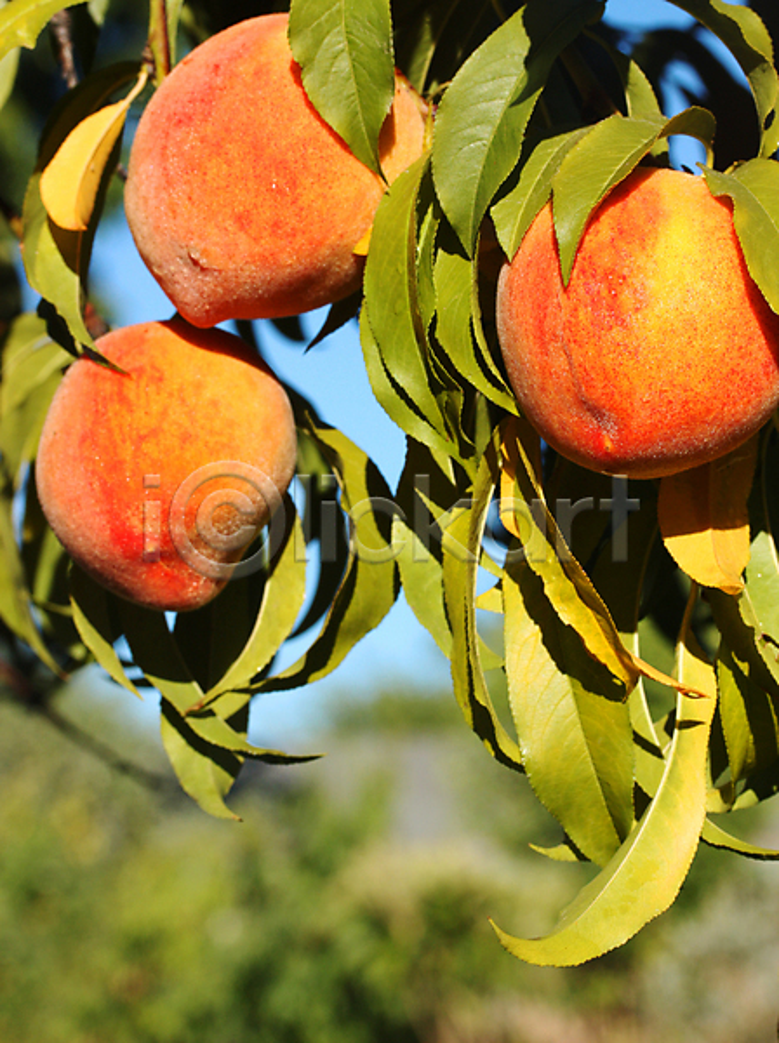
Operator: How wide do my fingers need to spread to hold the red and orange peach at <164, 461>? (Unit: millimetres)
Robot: 65 mm
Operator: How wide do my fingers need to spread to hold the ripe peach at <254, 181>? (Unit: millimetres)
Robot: 73 mm
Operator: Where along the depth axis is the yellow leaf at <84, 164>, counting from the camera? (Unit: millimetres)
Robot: 345 mm
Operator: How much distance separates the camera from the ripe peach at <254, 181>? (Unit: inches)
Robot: 12.4 in
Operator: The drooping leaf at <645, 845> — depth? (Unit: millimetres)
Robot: 291 mm
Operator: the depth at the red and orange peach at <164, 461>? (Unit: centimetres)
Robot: 34.1 cm
